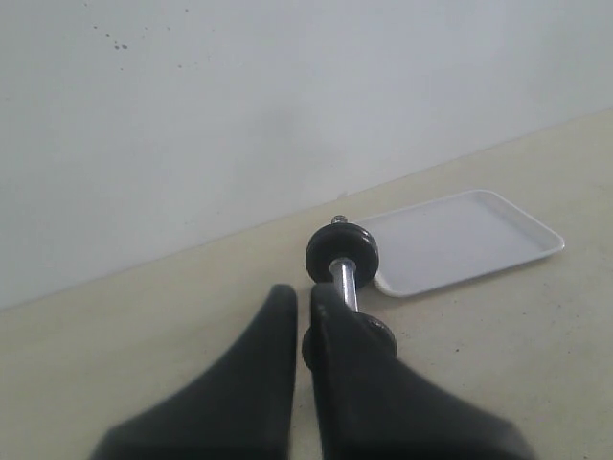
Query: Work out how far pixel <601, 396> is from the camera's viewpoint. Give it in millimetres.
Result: 422 millimetres.
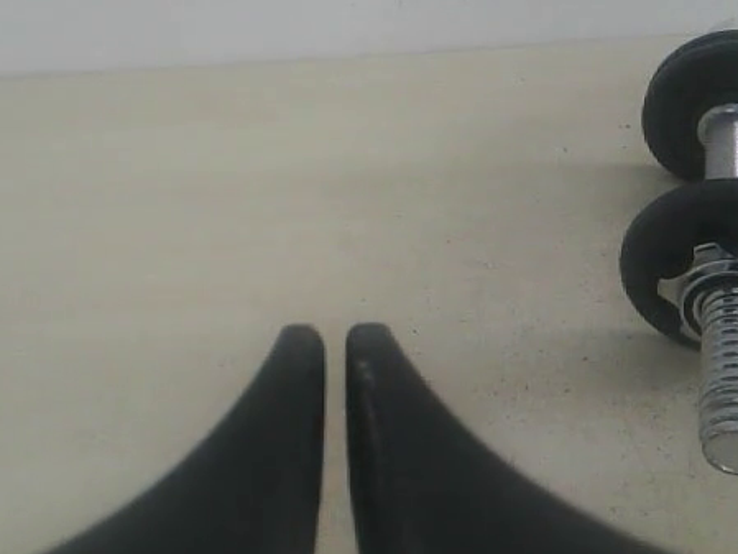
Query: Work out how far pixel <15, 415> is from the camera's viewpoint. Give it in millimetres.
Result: 350 millimetres.
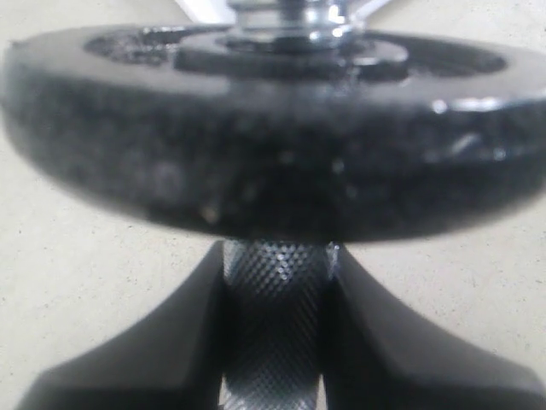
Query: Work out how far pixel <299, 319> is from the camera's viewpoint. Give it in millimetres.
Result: 96 millimetres.
